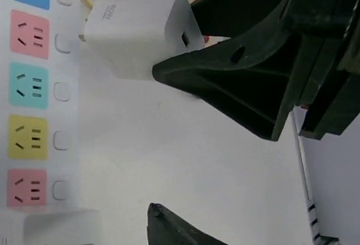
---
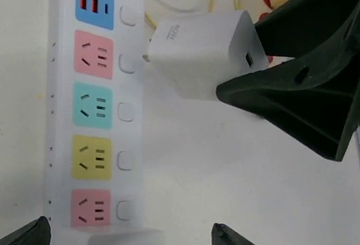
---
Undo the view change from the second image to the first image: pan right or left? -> left
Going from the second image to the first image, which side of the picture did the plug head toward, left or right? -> left
